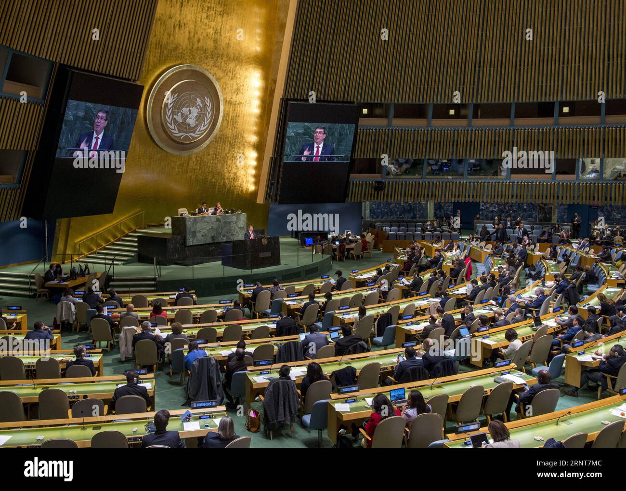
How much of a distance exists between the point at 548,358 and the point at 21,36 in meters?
14.2

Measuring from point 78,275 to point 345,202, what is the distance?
14.4m

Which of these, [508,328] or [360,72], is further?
[360,72]

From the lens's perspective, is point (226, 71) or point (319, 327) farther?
point (226, 71)

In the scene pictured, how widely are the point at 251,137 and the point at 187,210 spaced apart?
4120 millimetres

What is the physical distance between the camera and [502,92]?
25.7 meters

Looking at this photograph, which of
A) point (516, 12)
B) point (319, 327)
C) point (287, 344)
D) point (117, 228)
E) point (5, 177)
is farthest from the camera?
point (516, 12)

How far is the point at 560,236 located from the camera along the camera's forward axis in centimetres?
2495

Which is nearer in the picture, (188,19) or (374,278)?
(374,278)

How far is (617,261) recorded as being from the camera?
19.0 meters

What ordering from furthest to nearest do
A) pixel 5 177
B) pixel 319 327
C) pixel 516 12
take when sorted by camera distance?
pixel 516 12 → pixel 5 177 → pixel 319 327

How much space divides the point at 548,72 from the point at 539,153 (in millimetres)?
3365

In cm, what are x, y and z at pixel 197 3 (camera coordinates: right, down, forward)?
(-411, -860, 2158)

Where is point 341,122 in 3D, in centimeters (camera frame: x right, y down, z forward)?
(117, -499, 2467)

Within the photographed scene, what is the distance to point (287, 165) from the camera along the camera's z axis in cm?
2400

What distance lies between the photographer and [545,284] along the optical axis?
1636 centimetres

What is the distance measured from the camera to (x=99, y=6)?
17031 mm

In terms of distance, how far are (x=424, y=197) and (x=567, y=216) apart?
287 inches

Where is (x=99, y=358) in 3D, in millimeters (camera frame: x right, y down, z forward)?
(-3364, 1779, 9547)

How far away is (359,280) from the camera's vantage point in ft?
59.0

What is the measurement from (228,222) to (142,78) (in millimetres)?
5797

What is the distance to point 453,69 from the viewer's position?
2602 centimetres

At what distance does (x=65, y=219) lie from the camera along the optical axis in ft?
64.5
